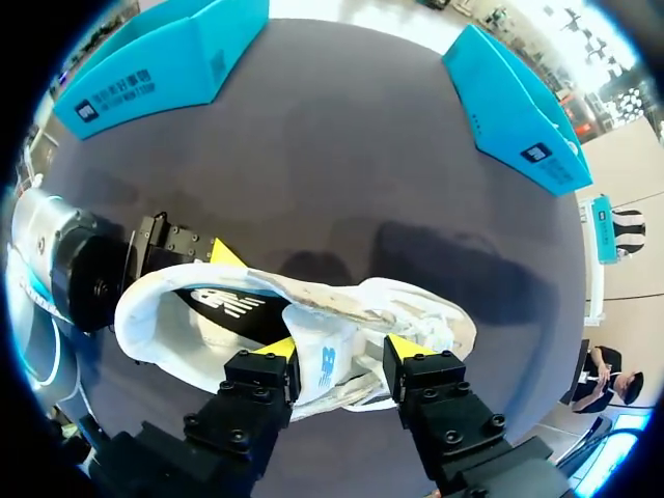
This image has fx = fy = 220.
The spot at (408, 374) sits 0.072m from the camera.
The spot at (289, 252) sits 0.203m from the camera.
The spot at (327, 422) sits 0.188m from the camera.
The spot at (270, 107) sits 0.215m from the camera.
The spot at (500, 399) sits 0.250m from the camera.
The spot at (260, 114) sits 0.211m from the camera.
